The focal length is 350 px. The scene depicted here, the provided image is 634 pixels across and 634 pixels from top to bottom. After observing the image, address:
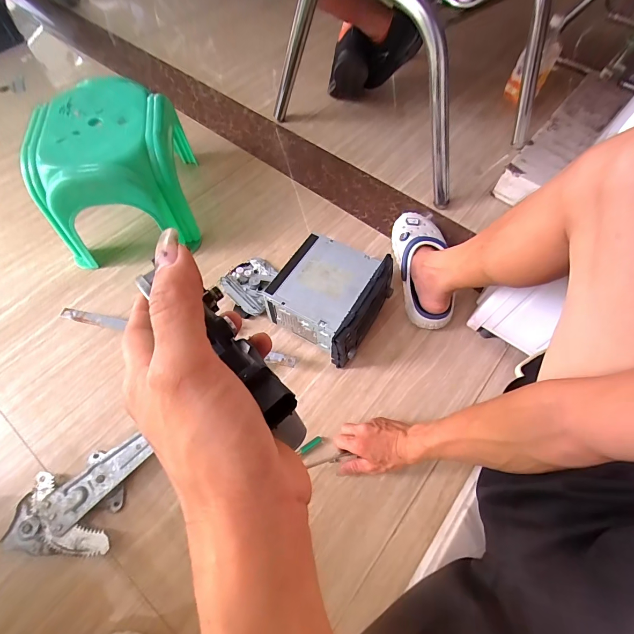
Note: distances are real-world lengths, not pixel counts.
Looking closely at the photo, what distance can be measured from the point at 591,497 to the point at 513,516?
89 mm

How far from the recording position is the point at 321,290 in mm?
644

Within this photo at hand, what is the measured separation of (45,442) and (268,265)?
521mm

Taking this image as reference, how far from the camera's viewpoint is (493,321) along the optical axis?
66.5 cm

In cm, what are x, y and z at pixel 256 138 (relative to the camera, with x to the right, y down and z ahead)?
(-16.1, -47.1, 92.2)

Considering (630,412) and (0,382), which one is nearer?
(630,412)

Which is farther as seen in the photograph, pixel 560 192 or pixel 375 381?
pixel 375 381

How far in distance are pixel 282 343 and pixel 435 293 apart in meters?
0.32

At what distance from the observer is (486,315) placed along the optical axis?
0.66 metres

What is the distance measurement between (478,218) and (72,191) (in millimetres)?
877

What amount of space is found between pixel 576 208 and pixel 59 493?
79.6 cm

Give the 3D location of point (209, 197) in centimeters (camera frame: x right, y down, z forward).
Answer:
(-26.9, -30.1, 87.8)

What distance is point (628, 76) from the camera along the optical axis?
113.5 centimetres

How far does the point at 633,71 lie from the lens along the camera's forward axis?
112.6 cm

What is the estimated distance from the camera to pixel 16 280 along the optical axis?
75.0cm

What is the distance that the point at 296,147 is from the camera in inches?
36.46

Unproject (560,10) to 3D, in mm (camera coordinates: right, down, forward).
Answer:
(808, -1017, 1160)

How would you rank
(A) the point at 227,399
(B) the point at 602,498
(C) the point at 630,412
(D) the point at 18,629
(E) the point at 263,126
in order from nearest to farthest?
(A) the point at 227,399 < (C) the point at 630,412 < (B) the point at 602,498 < (D) the point at 18,629 < (E) the point at 263,126

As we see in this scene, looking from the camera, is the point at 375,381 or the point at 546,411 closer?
the point at 546,411

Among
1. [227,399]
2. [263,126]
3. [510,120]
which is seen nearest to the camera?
[227,399]

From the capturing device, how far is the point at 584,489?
0.33 metres

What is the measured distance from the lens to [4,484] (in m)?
0.57

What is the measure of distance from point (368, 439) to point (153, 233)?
647mm
